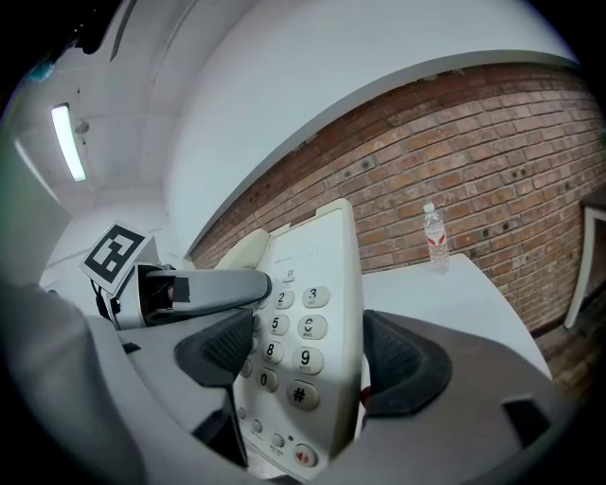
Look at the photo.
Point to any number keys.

(303, 327)

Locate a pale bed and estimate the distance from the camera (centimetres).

I don't see the pale bed anywhere in the frame.

